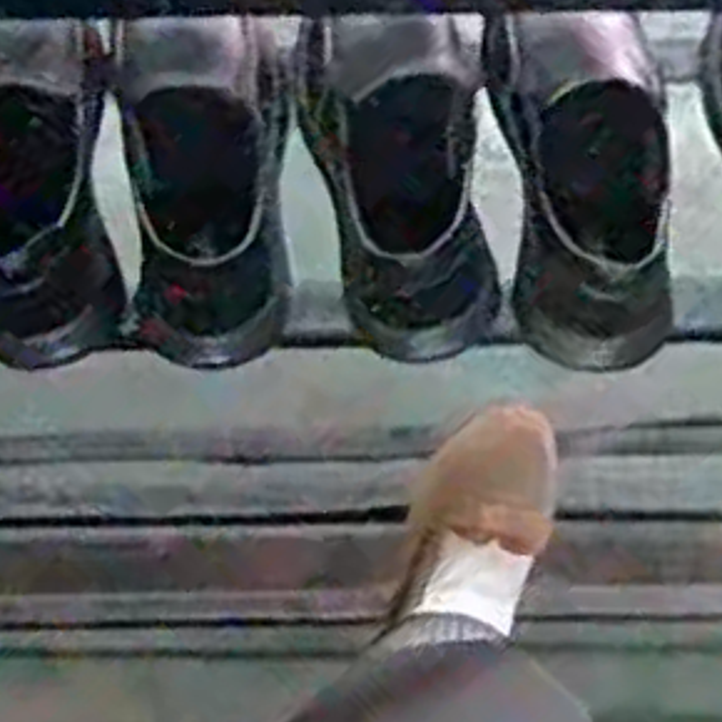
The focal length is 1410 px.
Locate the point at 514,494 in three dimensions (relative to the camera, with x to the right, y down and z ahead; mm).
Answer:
(109, 95, 1025)

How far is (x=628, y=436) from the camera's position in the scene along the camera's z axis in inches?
57.46

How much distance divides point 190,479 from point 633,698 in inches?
19.46

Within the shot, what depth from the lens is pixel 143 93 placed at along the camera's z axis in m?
0.78

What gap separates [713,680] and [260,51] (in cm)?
88.3

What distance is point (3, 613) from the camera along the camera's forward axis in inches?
56.69

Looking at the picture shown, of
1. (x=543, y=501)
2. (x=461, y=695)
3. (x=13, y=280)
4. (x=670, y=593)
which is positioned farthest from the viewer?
(x=670, y=593)

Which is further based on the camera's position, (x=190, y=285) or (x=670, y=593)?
(x=670, y=593)

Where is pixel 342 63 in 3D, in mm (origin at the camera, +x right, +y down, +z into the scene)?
(-11, -167, 788)

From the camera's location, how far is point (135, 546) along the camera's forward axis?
4.741ft

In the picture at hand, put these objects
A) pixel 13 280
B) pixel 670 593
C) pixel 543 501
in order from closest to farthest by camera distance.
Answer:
1. pixel 13 280
2. pixel 543 501
3. pixel 670 593

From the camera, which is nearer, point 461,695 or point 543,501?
point 461,695

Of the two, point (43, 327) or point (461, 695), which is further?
point (43, 327)

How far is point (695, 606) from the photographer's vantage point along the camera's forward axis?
4.547ft

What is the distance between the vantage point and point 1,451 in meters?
1.48

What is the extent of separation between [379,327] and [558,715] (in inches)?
8.98

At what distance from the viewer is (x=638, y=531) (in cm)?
140.9

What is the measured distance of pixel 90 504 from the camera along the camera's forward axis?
1459mm

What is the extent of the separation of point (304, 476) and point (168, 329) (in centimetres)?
68.7

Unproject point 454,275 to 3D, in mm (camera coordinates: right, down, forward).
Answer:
(49, -46, 754)

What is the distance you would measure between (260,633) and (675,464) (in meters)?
0.46

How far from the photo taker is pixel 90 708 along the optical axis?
147.2 centimetres
